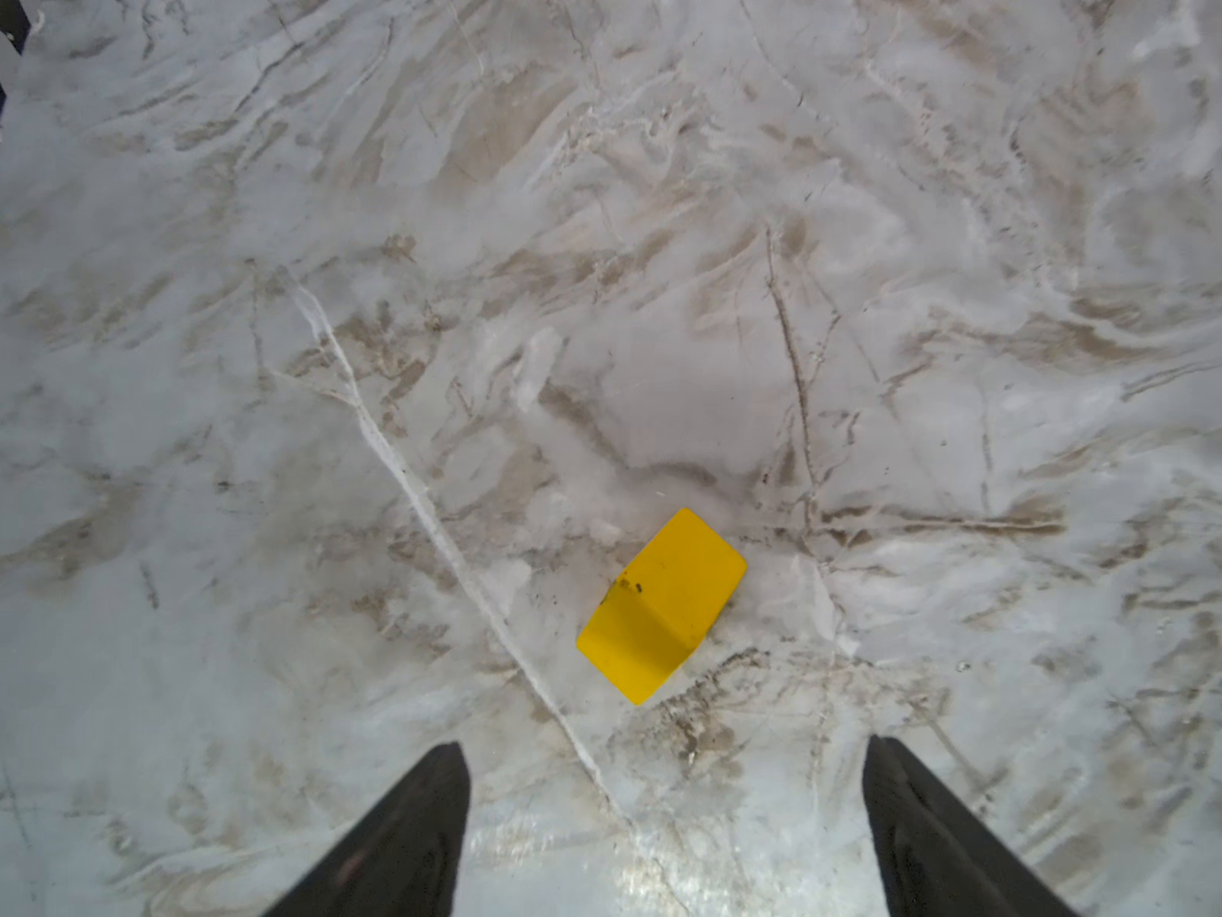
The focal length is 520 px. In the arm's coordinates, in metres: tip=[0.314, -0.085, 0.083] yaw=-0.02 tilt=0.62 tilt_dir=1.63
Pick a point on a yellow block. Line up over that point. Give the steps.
Yellow block: at (662, 604)
Spot straight below the gripper: (677, 684)
Offset right in the image ≈ -0.004 m
Offset up in the image ≈ 0.026 m
Image right, in the arm's axes = (cos(yaw), sin(yaw)) = (cos(-0.02), sin(-0.02)) = (1.000, -0.020)
Image up, in the arm's axes = (-sin(yaw), cos(yaw)) = (0.020, 1.000)
Move = offset right × image right + offset up × image up = -0.004 × (1.000, -0.020) + 0.026 × (0.020, 1.000) = (-0.003, 0.026) m
Goal = tip + move = (0.314, -0.085) + (-0.003, 0.026) = (0.311, -0.059) m
Length of the move = √((-0.003)² + 0.026²) = 0.026 m
Lined up before the move (within 0.02 m)? 0.026 ≥ 0.02, so no
